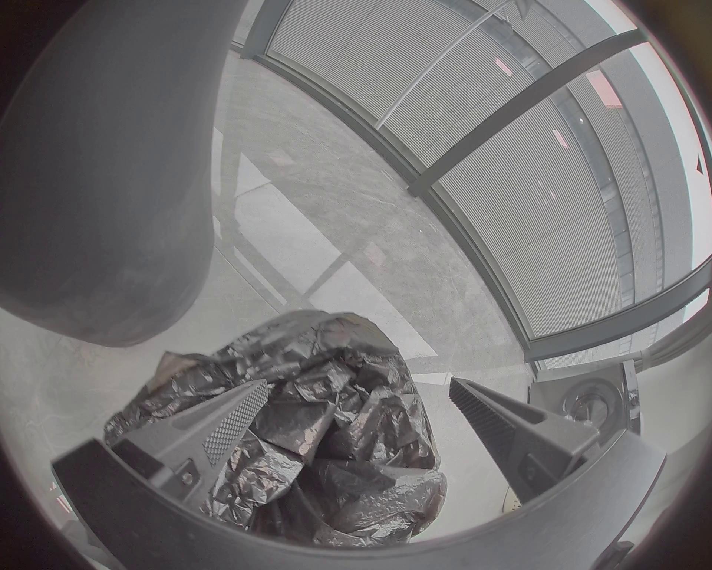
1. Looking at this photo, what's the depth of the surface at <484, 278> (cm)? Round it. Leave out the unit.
102
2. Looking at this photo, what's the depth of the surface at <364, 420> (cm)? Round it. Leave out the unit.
13
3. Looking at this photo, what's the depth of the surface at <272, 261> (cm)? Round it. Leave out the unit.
40
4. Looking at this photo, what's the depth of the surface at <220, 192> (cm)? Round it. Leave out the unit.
38
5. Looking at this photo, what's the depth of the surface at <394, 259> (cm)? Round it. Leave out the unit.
62
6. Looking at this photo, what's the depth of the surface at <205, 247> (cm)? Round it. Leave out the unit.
22
